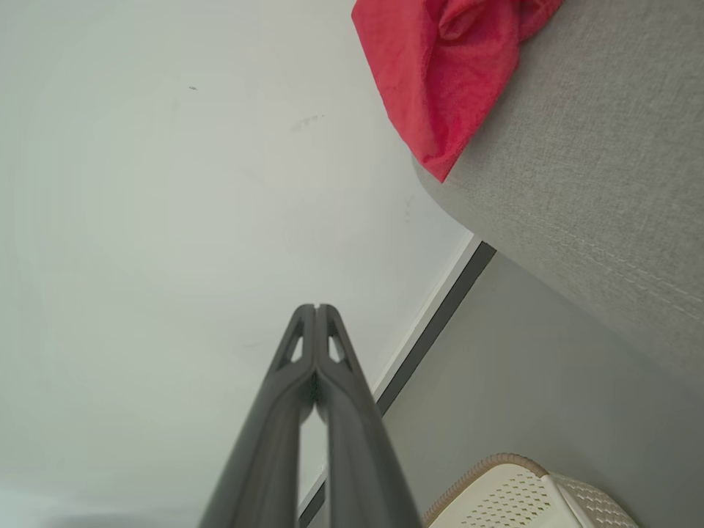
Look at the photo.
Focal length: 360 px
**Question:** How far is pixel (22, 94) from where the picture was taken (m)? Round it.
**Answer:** approximately 0.45 m

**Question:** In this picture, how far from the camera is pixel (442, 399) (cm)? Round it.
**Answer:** approximately 72 cm

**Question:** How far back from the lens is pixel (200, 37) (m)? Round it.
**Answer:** approximately 0.48 m

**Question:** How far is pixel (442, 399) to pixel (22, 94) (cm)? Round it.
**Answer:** approximately 86 cm

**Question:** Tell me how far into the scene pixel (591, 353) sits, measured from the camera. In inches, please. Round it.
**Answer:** approximately 20 in

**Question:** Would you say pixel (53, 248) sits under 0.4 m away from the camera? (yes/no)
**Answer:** no

